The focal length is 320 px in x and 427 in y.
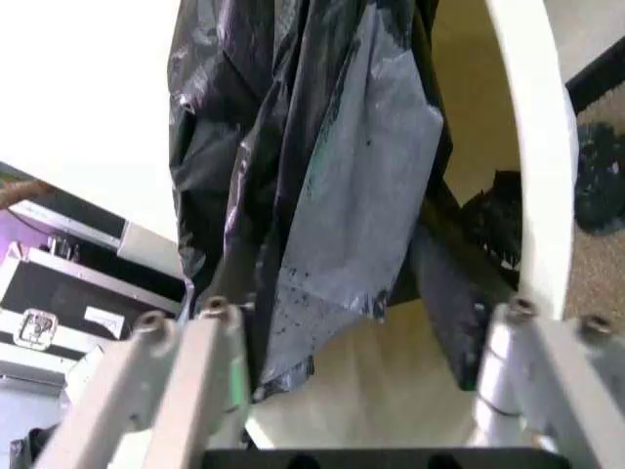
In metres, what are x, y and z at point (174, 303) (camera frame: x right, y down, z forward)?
(-0.466, 0.170, 1.088)

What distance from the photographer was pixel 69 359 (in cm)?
92.1

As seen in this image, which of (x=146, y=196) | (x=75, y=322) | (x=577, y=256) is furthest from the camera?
(x=75, y=322)

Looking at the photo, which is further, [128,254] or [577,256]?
[128,254]

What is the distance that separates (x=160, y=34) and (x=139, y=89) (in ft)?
0.269

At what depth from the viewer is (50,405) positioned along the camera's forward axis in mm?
1049

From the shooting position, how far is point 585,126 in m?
0.445

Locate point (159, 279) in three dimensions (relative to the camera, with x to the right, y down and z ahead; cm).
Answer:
(-52.0, 11.1, 109.7)

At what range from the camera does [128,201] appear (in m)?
0.610

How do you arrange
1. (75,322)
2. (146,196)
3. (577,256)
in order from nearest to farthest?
(577,256) → (146,196) → (75,322)

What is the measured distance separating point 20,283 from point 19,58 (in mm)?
703

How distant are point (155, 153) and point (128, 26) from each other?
165mm

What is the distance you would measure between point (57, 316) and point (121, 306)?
0.165 meters

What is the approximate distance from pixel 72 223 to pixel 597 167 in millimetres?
1457

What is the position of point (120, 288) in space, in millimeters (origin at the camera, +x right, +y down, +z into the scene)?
(-611, 124, 1018)

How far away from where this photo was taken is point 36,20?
399 mm

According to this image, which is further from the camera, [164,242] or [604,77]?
[164,242]

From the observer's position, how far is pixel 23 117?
1.609 feet

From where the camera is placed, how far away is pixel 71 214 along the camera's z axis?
1.165 meters

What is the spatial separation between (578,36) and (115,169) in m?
0.707

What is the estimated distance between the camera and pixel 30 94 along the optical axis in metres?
0.464

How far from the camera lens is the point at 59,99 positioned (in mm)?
470

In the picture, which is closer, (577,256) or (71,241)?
(577,256)
